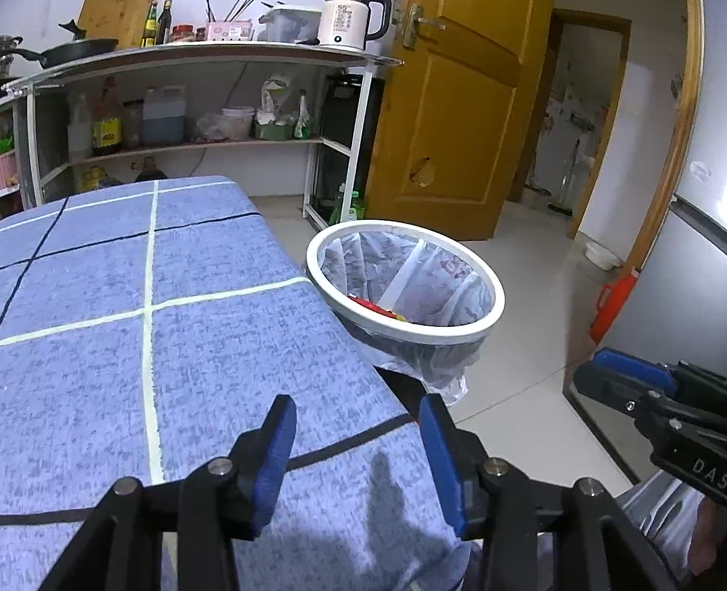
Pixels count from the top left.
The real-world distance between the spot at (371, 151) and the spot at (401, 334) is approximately 1.03 m.
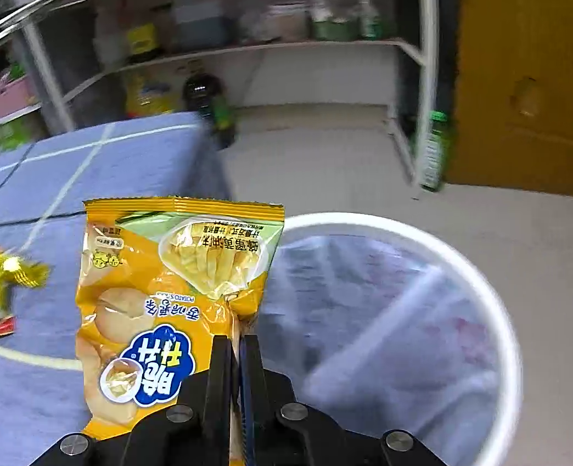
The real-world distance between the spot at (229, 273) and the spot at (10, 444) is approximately 0.18 m.
